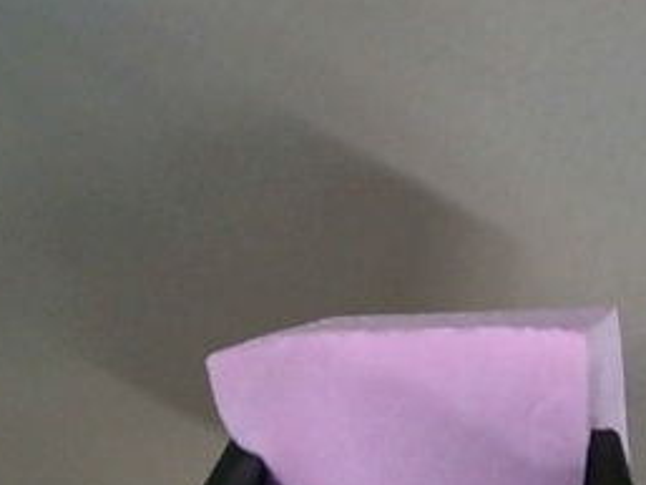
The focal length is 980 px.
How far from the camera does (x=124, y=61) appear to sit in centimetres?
27.0

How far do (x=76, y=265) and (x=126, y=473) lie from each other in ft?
0.194

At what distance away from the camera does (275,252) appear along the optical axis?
270mm

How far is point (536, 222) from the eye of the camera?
0.255 meters

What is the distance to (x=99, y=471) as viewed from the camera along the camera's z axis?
29.0 cm

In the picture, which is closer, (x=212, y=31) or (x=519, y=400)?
(x=519, y=400)

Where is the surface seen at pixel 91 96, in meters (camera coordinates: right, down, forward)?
(-0.062, -0.040, 0.273)

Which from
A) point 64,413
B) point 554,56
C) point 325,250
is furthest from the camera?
point 64,413

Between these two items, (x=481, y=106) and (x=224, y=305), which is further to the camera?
(x=224, y=305)

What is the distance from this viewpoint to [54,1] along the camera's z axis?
0.271m

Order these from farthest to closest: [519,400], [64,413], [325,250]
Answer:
1. [64,413]
2. [325,250]
3. [519,400]

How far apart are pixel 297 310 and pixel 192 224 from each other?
0.037 metres

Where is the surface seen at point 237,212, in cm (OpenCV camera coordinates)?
(-2.2, -0.9, 27.1)

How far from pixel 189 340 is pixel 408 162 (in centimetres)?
7.7

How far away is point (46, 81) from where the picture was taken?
0.275 meters

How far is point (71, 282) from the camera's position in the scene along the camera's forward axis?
0.283 metres

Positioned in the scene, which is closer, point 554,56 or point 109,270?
point 554,56

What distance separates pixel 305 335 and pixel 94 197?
144mm

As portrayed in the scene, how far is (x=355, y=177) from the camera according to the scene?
0.862 ft

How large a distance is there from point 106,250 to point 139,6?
0.067m

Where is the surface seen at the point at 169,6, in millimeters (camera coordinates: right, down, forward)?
(-41, -64, 265)

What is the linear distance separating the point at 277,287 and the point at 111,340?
48 mm

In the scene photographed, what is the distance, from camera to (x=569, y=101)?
0.813 feet
